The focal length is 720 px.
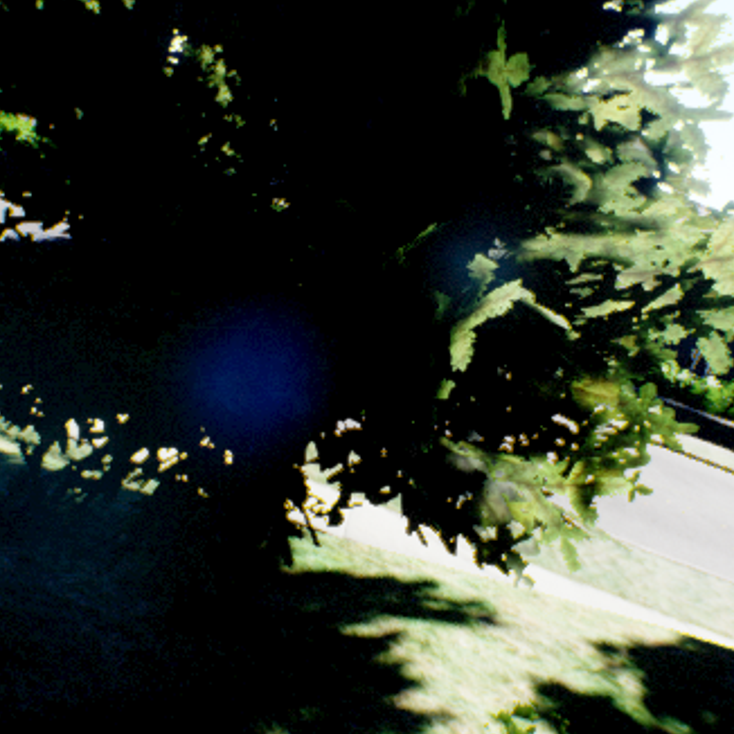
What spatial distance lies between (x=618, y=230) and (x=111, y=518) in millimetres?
3952

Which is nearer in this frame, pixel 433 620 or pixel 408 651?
pixel 408 651

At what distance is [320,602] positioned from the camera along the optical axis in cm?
477

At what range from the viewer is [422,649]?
4.45m

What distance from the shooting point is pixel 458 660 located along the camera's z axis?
14.6 feet

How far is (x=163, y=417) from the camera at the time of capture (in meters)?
4.19

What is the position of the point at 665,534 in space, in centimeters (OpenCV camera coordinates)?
(480, 266, 1167)

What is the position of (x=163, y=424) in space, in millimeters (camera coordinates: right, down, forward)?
(-1239, 339, 4467)

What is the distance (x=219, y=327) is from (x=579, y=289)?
220 centimetres

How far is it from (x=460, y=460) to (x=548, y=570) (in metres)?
4.80

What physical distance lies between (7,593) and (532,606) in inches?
139

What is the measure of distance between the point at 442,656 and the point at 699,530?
32.1 feet

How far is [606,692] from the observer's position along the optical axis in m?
4.56

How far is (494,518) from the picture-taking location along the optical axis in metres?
3.97

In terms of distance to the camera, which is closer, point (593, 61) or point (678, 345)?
point (593, 61)

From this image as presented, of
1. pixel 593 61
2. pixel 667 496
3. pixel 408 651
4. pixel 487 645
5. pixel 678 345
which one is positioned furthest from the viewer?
pixel 678 345

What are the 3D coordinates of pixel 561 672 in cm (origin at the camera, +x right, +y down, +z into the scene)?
(123, 190, 463)

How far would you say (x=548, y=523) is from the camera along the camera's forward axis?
12.5ft

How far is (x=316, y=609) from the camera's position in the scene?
467 cm

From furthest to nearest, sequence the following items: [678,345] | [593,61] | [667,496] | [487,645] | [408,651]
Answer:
[678,345] > [667,496] > [487,645] > [408,651] > [593,61]

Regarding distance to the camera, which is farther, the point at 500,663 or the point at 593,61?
the point at 500,663

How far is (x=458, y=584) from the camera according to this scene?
552 cm

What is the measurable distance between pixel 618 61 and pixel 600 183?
1.17 meters
